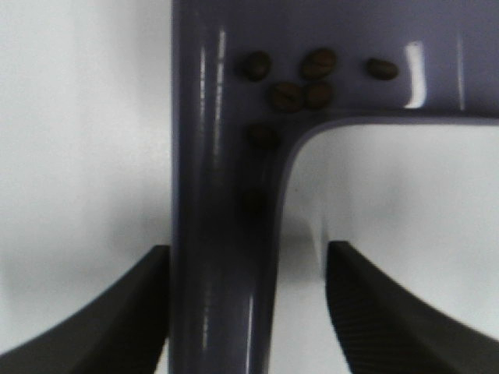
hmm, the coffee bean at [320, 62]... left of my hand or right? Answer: right
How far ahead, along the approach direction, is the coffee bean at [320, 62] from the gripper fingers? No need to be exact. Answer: around 2 cm
